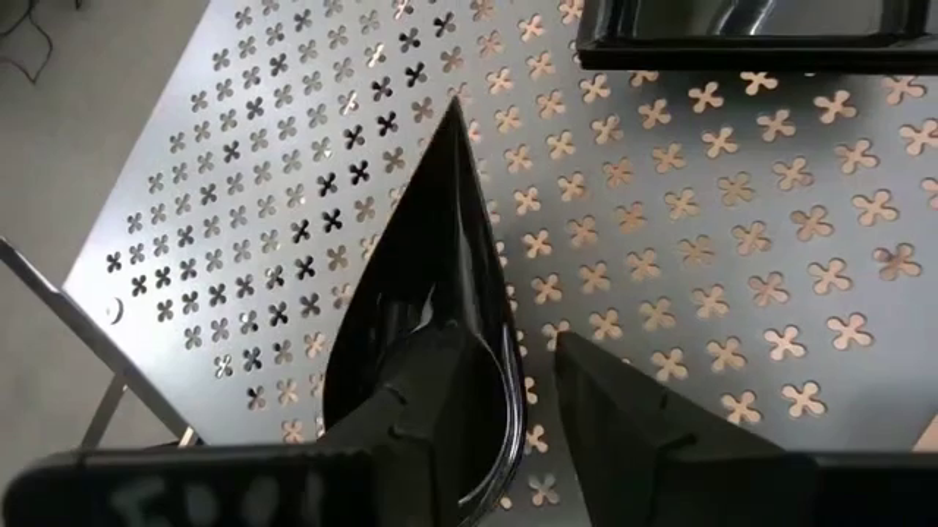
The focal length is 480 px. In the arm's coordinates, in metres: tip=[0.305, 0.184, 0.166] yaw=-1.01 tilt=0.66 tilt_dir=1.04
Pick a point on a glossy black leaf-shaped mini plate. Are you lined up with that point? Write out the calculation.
Glossy black leaf-shaped mini plate: pixel (433, 308)
Spot straight below the gripper: (532, 354)
Offset right in the picture ≈ -0.018 m
Offset up in the picture ≈ 0.010 m
Picture right, in the arm's axes = (cos(yaw), sin(yaw)) = (cos(-1.01), sin(-1.01)) = (0.532, -0.847)
Picture up, in the arm's axes = (-sin(yaw), cos(yaw)) = (0.847, 0.532)
Move = offset right × picture right + offset up × picture up = -0.018 × (0.532, -0.847) + 0.010 × (0.847, 0.532) = (-0.001, 0.021) m
New position = tip + move = (0.305, 0.184) + (-0.001, 0.021) = (0.304, 0.205) m
Length of the move = √((-0.001)² + 0.021²) = 0.021 m
Lined up (within 0.02 m)? 0.021 ≥ 0.02, so no
